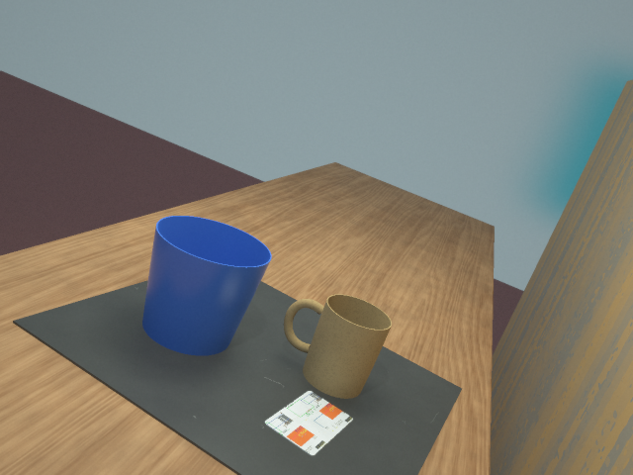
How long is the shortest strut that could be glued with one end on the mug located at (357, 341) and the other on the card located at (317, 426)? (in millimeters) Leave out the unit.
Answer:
11
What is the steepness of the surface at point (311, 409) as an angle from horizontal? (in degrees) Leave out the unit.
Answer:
0
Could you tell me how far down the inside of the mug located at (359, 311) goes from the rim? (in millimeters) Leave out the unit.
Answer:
79
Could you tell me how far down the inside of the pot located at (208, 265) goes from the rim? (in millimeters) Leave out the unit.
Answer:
104
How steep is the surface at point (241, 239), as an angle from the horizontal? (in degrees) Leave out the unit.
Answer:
84
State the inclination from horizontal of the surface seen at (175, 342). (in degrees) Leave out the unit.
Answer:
83
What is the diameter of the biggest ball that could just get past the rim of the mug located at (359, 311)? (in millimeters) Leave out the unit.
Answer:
70
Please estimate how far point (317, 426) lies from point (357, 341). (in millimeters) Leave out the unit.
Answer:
90
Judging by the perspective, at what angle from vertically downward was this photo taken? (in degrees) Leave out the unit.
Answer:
73
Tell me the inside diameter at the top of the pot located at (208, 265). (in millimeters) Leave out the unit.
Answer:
118
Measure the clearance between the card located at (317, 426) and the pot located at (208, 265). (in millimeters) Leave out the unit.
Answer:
95
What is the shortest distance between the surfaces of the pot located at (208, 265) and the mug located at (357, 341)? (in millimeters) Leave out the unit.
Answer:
42
